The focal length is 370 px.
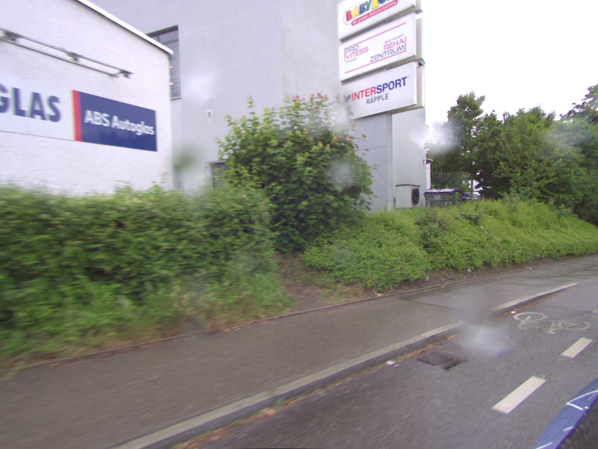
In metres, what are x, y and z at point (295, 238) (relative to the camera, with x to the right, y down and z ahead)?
(-0.08, 0.28, 7.92)

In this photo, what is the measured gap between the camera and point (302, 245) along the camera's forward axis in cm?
808

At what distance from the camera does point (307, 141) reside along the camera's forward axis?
832 centimetres

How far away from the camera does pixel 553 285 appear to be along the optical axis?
8.95 metres

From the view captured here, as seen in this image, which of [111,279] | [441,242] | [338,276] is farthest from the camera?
[441,242]

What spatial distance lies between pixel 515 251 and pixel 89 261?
479 inches

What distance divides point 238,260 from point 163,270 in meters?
1.53

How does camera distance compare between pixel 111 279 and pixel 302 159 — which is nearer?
pixel 111 279

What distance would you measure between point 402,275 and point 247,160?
13.7 feet

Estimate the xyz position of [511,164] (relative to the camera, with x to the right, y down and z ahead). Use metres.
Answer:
(12.47, -3.39, 22.51)

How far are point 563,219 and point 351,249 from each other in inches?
652

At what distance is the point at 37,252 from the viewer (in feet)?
12.4

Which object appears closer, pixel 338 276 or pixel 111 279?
pixel 111 279

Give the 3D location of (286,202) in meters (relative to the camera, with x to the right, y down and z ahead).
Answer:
(-0.27, -0.45, 8.00)

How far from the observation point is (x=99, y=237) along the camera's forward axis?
4203 mm

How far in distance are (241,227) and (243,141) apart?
10.5 feet

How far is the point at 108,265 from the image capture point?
442 centimetres

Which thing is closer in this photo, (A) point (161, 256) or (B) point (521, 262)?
(A) point (161, 256)

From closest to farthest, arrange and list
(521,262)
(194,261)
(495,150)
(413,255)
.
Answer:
(194,261), (413,255), (521,262), (495,150)

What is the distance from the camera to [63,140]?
23.7 ft

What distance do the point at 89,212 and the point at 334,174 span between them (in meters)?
5.18

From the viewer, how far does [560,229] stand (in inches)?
700

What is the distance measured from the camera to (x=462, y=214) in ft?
42.1
